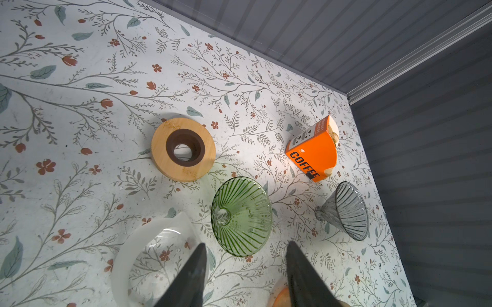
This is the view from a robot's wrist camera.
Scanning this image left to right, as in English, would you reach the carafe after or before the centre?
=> before
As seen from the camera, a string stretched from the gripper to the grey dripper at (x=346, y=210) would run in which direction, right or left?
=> right
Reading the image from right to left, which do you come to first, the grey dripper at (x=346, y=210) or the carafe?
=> the grey dripper
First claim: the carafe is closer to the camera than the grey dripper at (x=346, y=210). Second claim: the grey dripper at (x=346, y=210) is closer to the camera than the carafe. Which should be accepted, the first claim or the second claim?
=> the first claim
